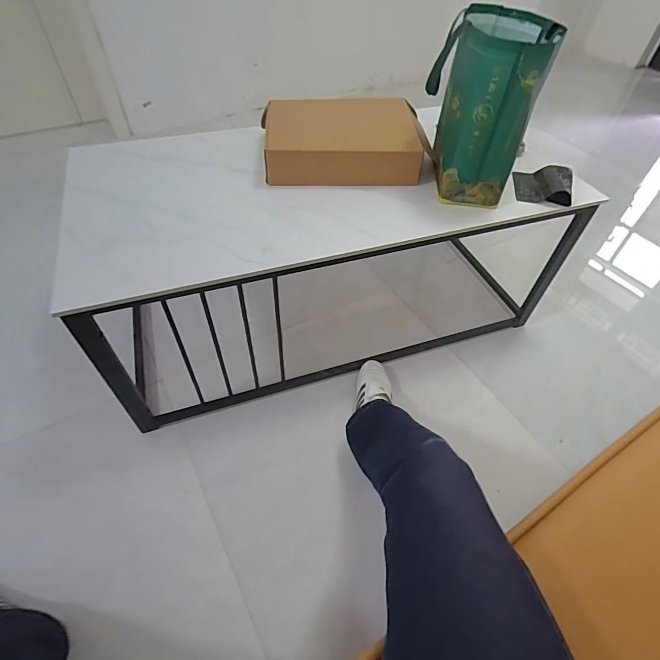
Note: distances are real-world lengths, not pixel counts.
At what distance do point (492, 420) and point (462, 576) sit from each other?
2.324ft

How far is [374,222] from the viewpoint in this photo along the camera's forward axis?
2.860ft

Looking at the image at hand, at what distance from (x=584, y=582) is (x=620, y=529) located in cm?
9.5

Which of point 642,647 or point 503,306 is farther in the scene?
point 503,306

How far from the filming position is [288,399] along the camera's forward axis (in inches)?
41.06

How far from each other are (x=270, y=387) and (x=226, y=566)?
1.324ft

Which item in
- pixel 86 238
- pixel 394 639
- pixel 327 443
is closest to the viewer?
pixel 394 639

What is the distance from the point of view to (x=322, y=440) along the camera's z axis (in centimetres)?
99.4

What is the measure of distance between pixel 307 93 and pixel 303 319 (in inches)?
70.03

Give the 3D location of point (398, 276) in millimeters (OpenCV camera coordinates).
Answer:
(231, -181, 1333)

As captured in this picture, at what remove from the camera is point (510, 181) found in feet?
3.069

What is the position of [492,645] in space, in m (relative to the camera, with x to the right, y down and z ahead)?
(0.154, 0.299, 0.375)

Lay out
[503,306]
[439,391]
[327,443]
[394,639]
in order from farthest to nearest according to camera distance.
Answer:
1. [503,306]
2. [439,391]
3. [327,443]
4. [394,639]

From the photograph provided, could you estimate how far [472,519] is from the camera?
45.2 cm

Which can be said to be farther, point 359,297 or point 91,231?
point 359,297

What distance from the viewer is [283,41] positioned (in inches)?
83.93

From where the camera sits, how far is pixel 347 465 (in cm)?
95.1

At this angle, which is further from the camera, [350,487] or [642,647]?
[350,487]

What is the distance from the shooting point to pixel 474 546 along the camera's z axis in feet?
1.411

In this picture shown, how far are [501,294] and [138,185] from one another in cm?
108.2

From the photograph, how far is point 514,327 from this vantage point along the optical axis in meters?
1.247

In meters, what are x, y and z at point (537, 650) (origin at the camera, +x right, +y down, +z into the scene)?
(0.190, 0.293, 0.362)

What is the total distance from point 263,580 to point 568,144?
2.473m
